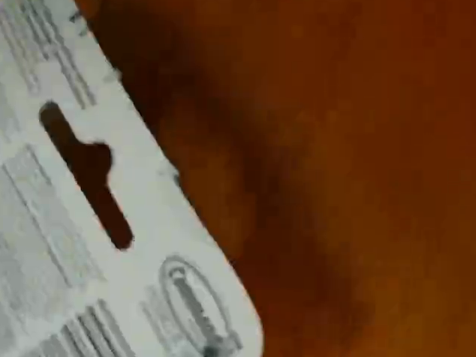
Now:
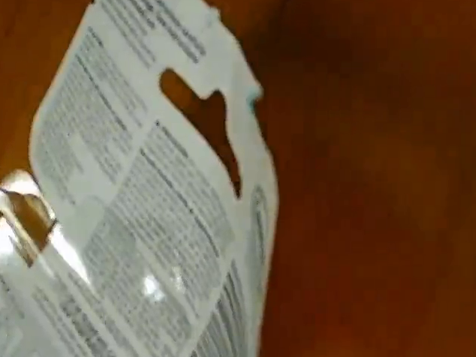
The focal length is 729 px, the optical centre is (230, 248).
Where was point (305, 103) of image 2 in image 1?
hidden
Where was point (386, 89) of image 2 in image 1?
[177, 137]
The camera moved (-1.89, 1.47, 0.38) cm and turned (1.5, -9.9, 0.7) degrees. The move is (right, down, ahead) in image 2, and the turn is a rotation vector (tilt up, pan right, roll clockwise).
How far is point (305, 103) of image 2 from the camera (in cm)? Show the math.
Match in image 1: hidden, so can't triangulate
Depth by eye ~ 17.3 cm
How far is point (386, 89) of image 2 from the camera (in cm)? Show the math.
Match in image 1: (177, 137)
Lens distortion: small
With the camera's turn undone = (177, 137) rotated by (-1.5, 9.9, -0.7) degrees = (302, 156)
Disparity in x = 302 - 386 = -84 px
Pixels from centre = 302 - 230 = 72 px
Depth = (focal length * move right - pixels from centre * move ahead) / disparity = (729 * (-1.89) - 72 * 0.38) / (-84) = (-1377.81 - 27.36) / (-84) = -1405.17 / (-84) = 16.7 cm
